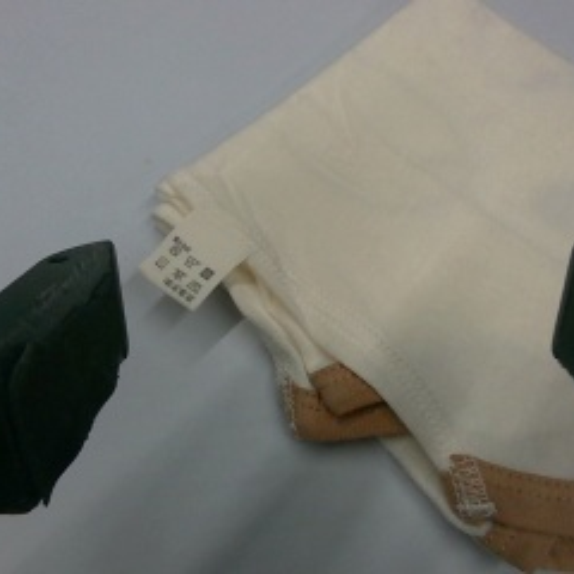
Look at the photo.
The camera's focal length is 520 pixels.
**Question:** Tell me if the white care label near (206, 245) would slide into a 10mm opening without touching the sides. (Y/N)
**Answer:** N

**Question:** Which object has the greater depth, the cloth near (410, 190) or the white care label near (206, 245)?
**Answer:** the cloth

